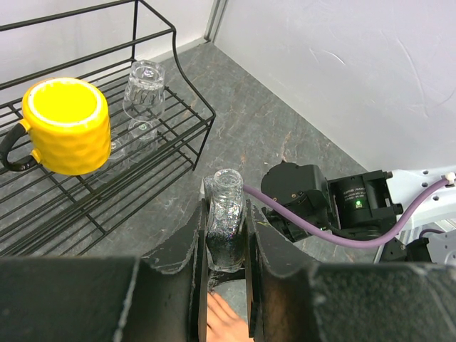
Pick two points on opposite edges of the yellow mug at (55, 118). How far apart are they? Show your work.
Physical span: about 10.9 cm
Edges: (55, 78), (55, 172)
Span in the image = 172 - 78 = 94 px
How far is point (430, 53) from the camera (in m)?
0.594
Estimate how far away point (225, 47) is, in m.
0.875
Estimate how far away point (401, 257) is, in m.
0.618
